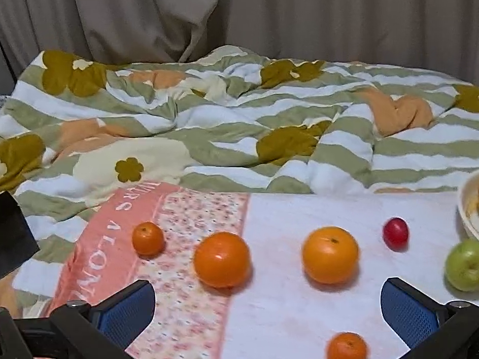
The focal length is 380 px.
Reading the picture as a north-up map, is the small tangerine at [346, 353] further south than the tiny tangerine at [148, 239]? Yes.
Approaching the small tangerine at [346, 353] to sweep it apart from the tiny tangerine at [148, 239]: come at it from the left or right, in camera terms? Left.
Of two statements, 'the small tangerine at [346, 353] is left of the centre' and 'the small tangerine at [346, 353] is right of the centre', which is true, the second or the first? The second.
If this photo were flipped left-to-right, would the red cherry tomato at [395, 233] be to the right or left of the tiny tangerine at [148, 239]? Left.
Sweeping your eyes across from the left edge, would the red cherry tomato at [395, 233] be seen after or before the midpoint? After.
